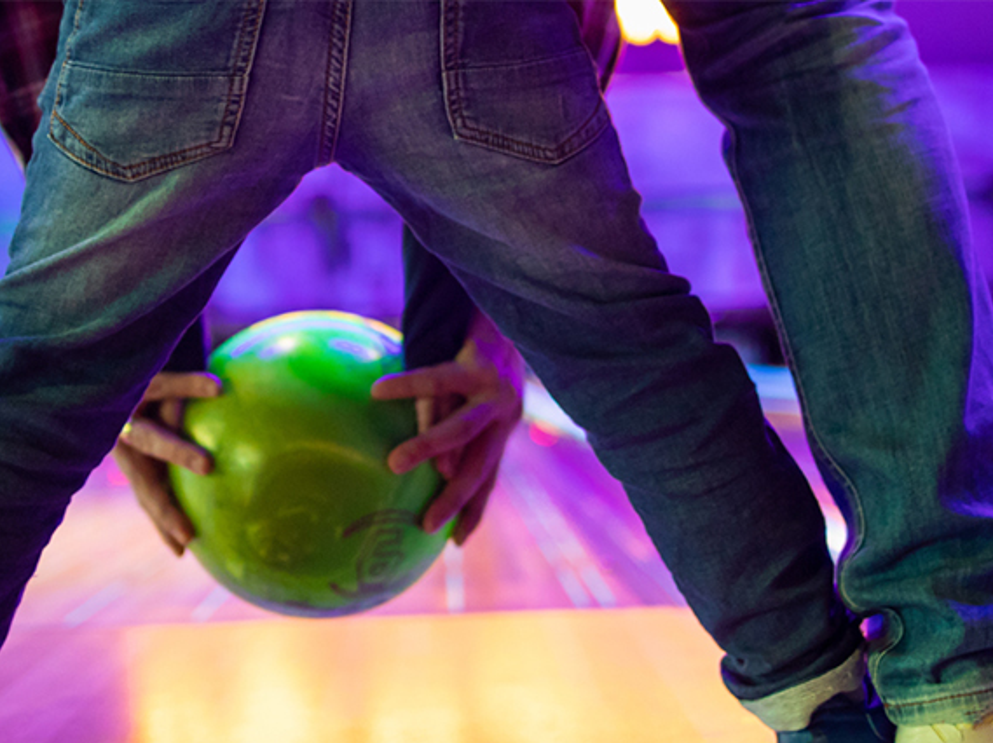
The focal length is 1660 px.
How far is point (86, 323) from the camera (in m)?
0.941
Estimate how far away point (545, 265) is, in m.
0.964
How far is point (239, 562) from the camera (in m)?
1.297
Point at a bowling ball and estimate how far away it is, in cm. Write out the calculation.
Location: (308, 470)
Edges: (290, 316), (325, 616)
Size in the image = sqrt((325 - 290)**2 + (616 - 316)**2) = 302 px
True size ~ 23.4 cm
Depth = focal length * true size / size in the image = 1660 * 23.4 / 302 = 128.6 cm
